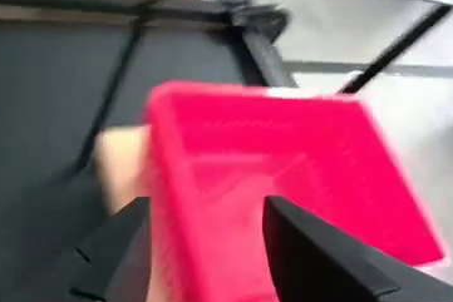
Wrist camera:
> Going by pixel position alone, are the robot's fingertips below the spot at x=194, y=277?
No.
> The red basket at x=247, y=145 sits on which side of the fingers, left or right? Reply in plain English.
Right, judging by the image.
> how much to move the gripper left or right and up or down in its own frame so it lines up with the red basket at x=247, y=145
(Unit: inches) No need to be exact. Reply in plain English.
Go 2 inches to the right and 2 inches down.
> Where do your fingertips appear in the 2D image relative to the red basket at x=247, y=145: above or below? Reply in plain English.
The fingertips appear below the red basket at x=247, y=145 in the 2D image.
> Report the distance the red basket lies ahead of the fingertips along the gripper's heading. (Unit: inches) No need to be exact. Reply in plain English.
That'd be 7 inches.
